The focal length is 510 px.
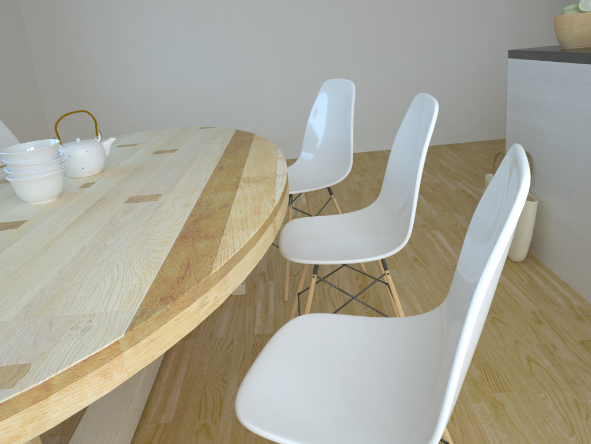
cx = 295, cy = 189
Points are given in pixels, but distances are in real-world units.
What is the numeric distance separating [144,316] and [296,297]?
1190 mm

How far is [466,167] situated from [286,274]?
237cm

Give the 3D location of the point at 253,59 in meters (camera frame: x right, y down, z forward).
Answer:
(-0.38, -1.19, 4.68)

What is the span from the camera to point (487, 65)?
186 inches

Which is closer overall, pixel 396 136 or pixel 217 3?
pixel 396 136

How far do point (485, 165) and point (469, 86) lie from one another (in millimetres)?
1044

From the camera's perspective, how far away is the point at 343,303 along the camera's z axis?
2.18 metres

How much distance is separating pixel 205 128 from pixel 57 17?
9.69 feet

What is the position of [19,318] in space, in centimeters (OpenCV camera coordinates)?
(-42, 19, 78)

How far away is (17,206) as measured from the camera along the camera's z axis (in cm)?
140

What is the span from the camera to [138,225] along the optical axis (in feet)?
3.77

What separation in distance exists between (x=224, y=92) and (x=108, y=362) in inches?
167

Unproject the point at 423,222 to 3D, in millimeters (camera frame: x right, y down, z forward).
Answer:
(756, 191, 3008)

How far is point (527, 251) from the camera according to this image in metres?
2.35

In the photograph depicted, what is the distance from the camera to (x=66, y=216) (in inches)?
49.8

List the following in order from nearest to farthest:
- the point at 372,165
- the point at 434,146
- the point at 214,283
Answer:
the point at 214,283, the point at 372,165, the point at 434,146

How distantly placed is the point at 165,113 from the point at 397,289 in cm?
325

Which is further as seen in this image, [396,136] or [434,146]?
[434,146]

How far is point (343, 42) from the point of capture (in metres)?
4.65

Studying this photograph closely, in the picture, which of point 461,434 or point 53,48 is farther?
point 53,48

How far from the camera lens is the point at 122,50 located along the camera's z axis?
4632 millimetres

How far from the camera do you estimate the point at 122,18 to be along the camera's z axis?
4.55 metres

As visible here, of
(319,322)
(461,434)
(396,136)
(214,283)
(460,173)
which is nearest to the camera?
(214,283)
